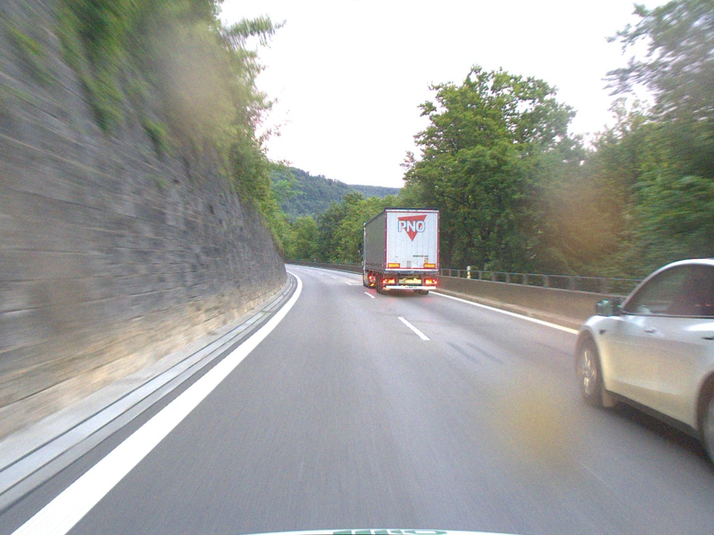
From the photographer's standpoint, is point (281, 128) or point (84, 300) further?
point (281, 128)

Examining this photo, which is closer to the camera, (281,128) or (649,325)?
(649,325)

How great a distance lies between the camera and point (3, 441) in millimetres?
5732

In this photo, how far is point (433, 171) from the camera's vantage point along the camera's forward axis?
5930 centimetres

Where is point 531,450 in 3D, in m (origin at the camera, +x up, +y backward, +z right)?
(-1.45, -6.02, 1.45)

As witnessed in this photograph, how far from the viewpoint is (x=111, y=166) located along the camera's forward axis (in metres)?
10.6

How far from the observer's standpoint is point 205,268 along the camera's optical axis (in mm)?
16079

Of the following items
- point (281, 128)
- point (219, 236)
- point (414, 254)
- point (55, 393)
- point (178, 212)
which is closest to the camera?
point (55, 393)

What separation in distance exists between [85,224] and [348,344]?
6.07m

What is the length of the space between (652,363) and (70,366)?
18.9 feet

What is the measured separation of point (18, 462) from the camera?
17.6 ft

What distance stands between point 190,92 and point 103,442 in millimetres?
12128

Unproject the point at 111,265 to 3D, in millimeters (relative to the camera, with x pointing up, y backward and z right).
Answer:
(32, -9496, -3249)

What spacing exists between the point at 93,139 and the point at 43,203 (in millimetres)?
2481

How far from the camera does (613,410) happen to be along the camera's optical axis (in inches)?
299

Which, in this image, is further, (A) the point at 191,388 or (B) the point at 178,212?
(B) the point at 178,212

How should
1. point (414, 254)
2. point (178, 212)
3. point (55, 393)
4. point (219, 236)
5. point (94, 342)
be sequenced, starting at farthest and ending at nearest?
1. point (414, 254)
2. point (219, 236)
3. point (178, 212)
4. point (94, 342)
5. point (55, 393)

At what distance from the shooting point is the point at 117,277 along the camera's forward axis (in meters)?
9.65

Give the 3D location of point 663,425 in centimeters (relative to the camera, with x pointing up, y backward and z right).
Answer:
(-145, -696, 295)

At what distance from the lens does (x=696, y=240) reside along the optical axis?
991 inches

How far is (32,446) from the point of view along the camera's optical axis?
5.75m

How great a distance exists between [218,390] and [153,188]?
18.2 feet

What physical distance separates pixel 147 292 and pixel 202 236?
231 inches
